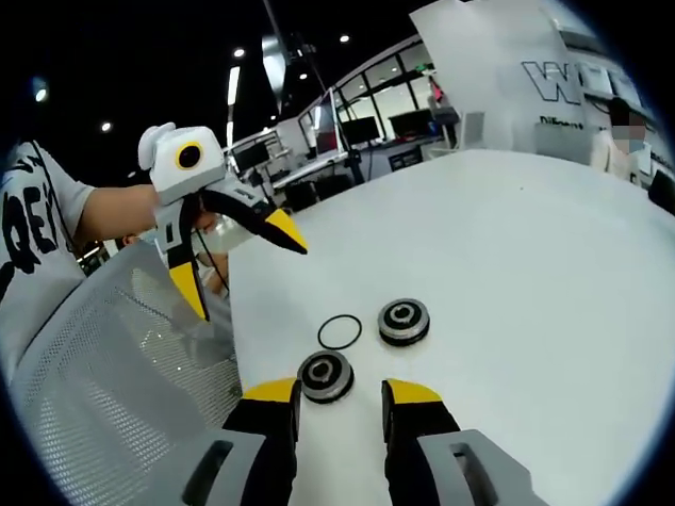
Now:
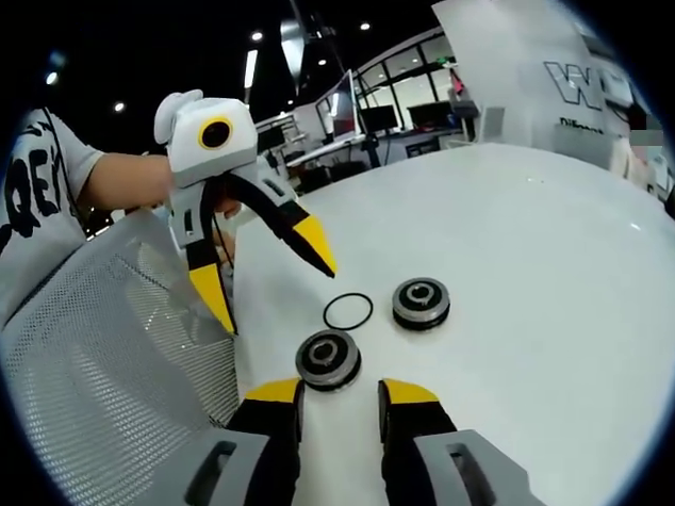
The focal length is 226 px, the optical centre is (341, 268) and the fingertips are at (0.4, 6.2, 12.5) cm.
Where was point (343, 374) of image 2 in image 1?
[339, 388]
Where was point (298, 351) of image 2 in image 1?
[299, 369]
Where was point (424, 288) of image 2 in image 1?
[405, 308]
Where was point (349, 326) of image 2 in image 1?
[341, 345]
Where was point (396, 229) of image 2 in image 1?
[381, 249]
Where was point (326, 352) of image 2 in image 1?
[323, 370]
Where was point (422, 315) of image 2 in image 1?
[405, 333]
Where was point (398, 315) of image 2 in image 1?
[384, 334]
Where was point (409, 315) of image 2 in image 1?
[393, 334]
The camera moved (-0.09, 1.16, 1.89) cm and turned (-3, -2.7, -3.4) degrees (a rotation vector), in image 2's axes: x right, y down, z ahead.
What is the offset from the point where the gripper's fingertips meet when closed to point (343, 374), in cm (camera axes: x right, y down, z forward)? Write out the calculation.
Same point in image 1: (339, 388)
Lens distortion: small
Without the rotation = (339, 388) rotated by (3, 2.7, 3.4) degrees = (343, 373)
Disparity in y = 373 - 374 = -1 px, too small to triangulate
Depth: about 12.2 cm
Right of the camera: about 0.1 cm
Down from the camera: about 6.2 cm
From the fingertips = (right, down, depth) - fingertips = (0.1, 6.2, 12.2) - (0.4, 6.2, 12.5) = (-0.3, 0.0, -0.3) cm
Would the fingertips close on that exact spot? yes
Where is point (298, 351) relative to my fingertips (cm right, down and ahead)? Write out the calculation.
Same point in image 1: (299, 369)
Lens distortion: small
Without the rotation = (299, 369) rotated by (3, 2.7, 3.4) degrees = (305, 352)
Disparity in x = 305 - 298 = 7 px, too small to triangulate
Depth: about 14.4 cm
Right of the camera: about -2.9 cm
Down from the camera: about 5.6 cm
From the fingertips = (right, down, depth) - fingertips = (-2.9, 5.6, 14.4) - (0.4, 6.2, 12.5) = (-3.3, -0.6, 1.9) cm
Would the fingertips close on that exact spot? no
